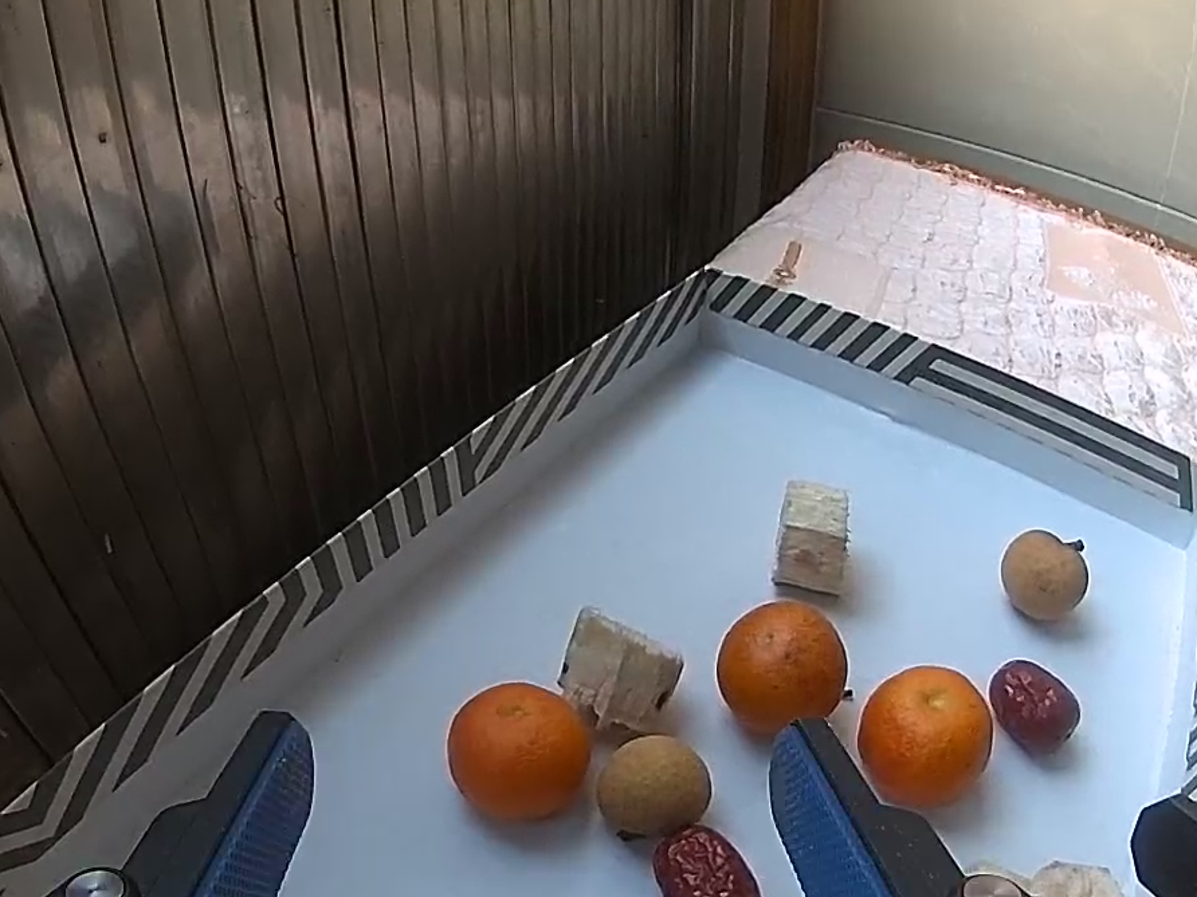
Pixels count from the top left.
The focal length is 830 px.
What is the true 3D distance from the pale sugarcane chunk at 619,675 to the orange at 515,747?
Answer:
Roughly 1.2 inches
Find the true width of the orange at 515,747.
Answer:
Roughly 1.2 inches
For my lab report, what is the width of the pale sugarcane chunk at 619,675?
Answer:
Roughly 1.0 inches
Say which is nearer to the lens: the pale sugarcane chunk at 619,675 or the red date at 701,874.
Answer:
The red date
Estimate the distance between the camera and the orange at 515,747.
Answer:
Roughly 6.8 inches
